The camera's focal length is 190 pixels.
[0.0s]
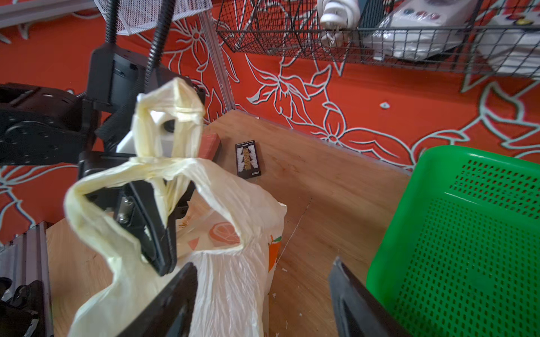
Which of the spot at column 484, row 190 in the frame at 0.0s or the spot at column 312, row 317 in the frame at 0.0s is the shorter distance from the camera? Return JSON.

{"answer": "spot at column 312, row 317 in the frame at 0.0s"}

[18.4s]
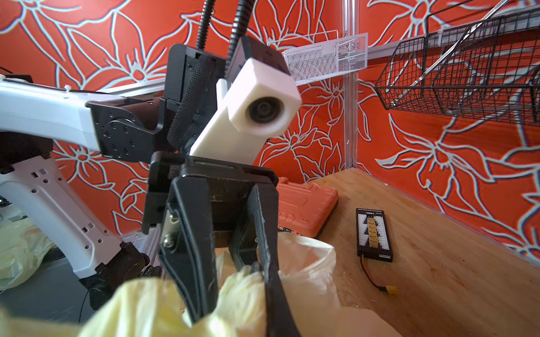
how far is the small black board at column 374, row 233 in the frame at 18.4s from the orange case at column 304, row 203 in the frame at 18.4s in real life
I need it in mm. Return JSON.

{"answer_mm": 181}

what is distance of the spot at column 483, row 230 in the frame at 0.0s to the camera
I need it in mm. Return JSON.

{"answer_mm": 346}

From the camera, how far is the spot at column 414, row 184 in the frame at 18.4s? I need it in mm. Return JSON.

{"answer_mm": 576}

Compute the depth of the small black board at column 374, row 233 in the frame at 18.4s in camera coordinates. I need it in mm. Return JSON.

{"answer_mm": 443}

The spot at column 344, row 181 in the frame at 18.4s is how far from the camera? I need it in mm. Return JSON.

{"answer_mm": 717}

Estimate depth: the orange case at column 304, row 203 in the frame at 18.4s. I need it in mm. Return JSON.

{"answer_mm": 541}

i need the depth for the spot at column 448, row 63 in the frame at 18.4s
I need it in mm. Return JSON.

{"answer_mm": 410}

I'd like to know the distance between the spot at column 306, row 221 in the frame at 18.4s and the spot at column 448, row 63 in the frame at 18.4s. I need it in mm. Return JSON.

{"answer_mm": 455}

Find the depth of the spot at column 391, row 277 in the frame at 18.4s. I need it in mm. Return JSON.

{"answer_mm": 373}

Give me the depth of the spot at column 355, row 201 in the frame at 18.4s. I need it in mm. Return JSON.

{"answer_mm": 596}

